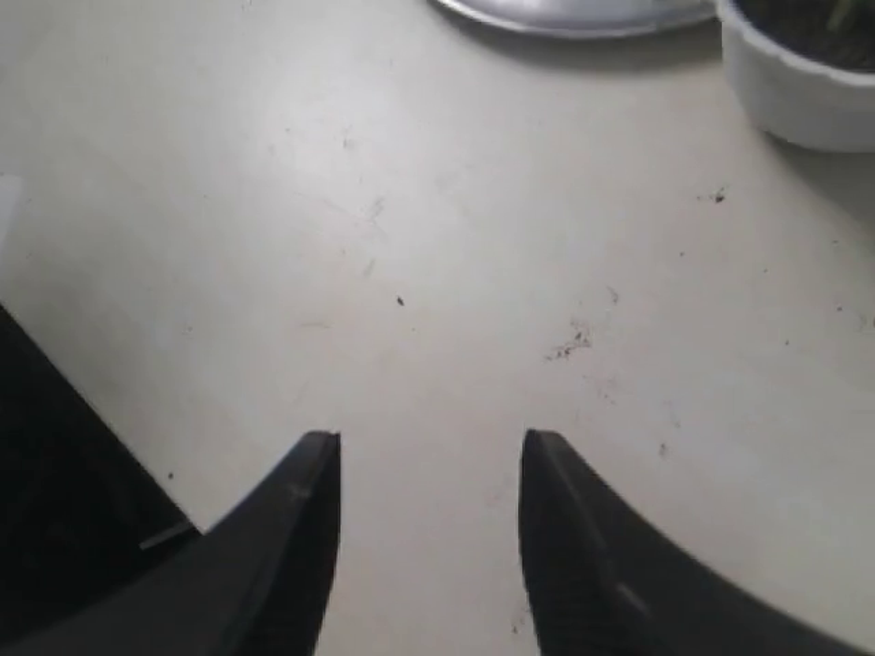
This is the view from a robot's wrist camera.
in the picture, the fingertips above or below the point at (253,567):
above
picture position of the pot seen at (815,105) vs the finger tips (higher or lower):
higher
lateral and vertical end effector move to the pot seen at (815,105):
right 0.125 meters, up 0.054 meters
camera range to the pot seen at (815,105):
0.221 meters
